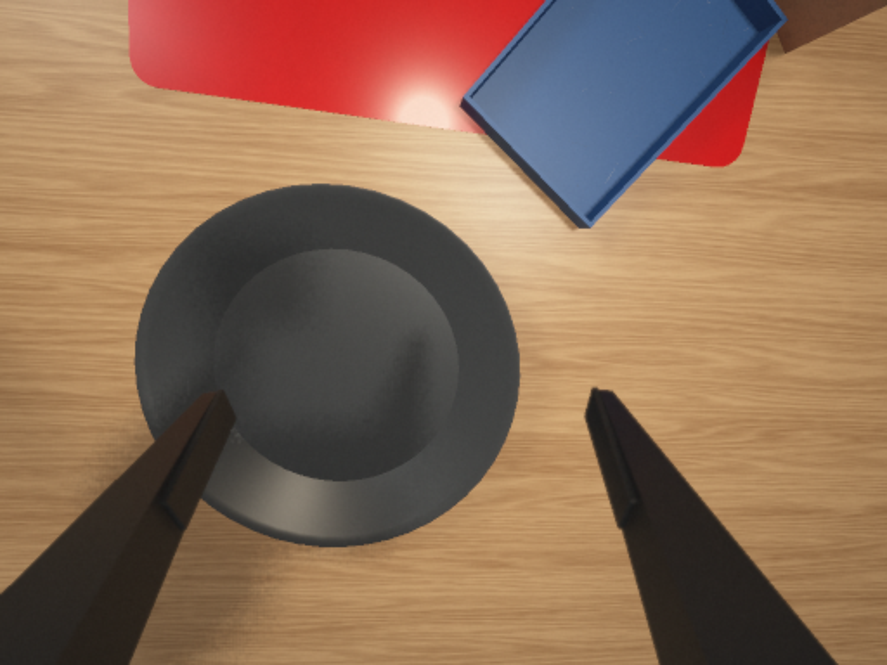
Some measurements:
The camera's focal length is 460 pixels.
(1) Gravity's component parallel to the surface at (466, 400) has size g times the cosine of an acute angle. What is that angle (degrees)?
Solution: 60
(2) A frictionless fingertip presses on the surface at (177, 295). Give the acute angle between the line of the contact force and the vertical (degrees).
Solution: 30
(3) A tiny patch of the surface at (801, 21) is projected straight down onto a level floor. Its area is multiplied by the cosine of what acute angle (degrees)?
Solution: 90
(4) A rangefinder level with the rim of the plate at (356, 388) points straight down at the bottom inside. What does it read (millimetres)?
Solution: 18
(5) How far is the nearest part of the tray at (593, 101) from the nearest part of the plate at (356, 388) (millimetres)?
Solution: 52
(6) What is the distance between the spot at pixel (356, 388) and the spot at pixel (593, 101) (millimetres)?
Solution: 208
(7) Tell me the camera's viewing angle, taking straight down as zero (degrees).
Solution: 13
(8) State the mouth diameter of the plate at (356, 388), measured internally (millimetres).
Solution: 204
